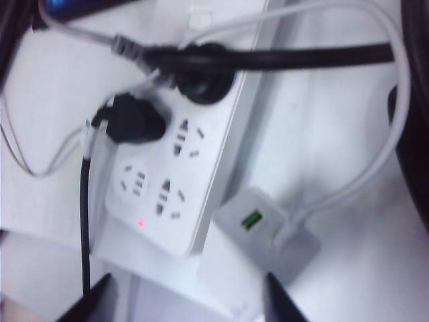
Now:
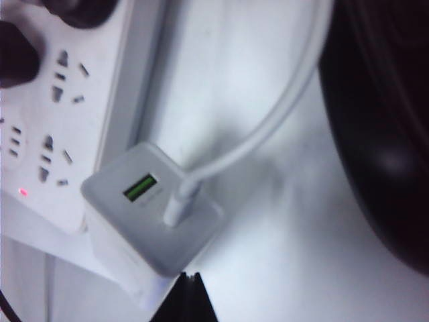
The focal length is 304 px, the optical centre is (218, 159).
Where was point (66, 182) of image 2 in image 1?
[178, 215]
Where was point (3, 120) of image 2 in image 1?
[130, 168]
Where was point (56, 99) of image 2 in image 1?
[176, 153]
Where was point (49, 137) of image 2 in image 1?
[167, 181]
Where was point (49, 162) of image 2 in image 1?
[165, 199]
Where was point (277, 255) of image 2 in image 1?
[356, 289]
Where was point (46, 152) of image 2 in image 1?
[164, 192]
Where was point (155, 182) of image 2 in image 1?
[260, 217]
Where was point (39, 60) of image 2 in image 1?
[166, 126]
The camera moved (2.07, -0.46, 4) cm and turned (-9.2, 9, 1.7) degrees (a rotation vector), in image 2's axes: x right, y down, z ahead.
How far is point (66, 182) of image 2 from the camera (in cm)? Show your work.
In image 1: (178, 215)
Lens distortion: small
Without the rotation = (178, 215) rotated by (9.2, -9, -1.7) degrees = (130, 168)
Disparity in x = 130 - 66 = 64 px
Pixels from centre = 130 - 218 = -88 px
Depth = (focal length * move right - pixels from centre * move ahead) / disparity = (304 * 2.07 - (-88) * 4) / 64 = (629.28 - (-352)) / 64 = 981.28 / 64 = 15.3 cm
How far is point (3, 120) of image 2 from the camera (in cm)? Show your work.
In image 1: (130, 168)
Lens distortion: small
Without the rotation = (130, 168) rotated by (9.2, -9, -1.7) degrees = (74, 121)
Disparity in x = 74 - 3 = 71 px
Pixels from centre = 74 - 218 = -144 px
Depth = (focal length * move right - pixels from centre * move ahead) / disparity = (304 * 2.07 - (-144) * 4) / 71 = (629.28 - (-576)) / 71 = 1205.28 / 71 = 17.0 cm
